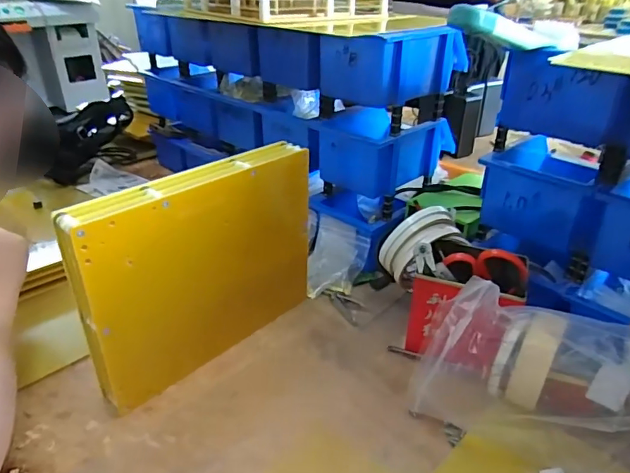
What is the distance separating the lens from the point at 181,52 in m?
0.758

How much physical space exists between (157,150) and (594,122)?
0.757m

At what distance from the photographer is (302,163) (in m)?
0.490

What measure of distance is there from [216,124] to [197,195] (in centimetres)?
37.9

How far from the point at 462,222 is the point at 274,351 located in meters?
0.267

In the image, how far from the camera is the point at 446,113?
0.985m

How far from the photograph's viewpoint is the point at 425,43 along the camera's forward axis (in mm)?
519

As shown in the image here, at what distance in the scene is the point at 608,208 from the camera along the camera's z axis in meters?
0.418

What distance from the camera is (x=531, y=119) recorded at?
444mm

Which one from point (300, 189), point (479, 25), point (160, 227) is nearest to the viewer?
point (479, 25)

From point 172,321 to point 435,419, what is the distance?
0.258 metres

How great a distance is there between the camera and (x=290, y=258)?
0.536 meters

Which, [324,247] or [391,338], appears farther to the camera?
[324,247]

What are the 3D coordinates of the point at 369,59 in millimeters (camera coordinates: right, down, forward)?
(58, -191, 504)

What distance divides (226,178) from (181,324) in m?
0.149

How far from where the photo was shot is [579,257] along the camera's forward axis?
465mm

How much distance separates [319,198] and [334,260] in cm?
9.5

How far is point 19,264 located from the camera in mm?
508

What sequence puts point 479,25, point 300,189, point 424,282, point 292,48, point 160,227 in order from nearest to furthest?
point 479,25 < point 160,227 < point 424,282 < point 300,189 < point 292,48

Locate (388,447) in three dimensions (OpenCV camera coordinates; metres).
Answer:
(0.063, 0.182, 0.404)

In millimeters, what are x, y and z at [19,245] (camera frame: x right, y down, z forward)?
(-322, 9, 511)

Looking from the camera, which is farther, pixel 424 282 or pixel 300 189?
pixel 300 189

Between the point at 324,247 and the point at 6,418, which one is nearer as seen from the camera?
the point at 6,418
